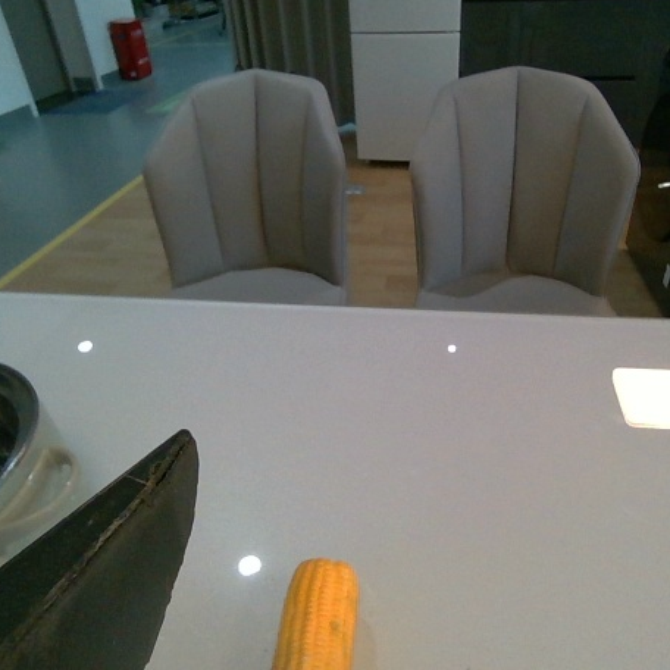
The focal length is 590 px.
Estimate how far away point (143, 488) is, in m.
0.082
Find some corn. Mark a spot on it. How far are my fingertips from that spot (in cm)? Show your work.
Where the fingertips would meet: pixel (435, 455), depth ≈ 10.0 cm
Corn: pixel (319, 614), depth ≈ 37.9 cm
Ahead = object depth - fingertip depth = 37.9 - 10.0 = 27.9 cm
Right of the fingertips ≈ -5.4 cm
Down from the fingertips ≈ 16.7 cm
Distance = sqrt(ahead^2 + right^2 + down^2) = sqrt(27.9^2 + (-5.4)^2 + 16.7^2) = 33.0 cm
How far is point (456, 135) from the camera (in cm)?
114.4
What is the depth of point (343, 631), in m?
0.379
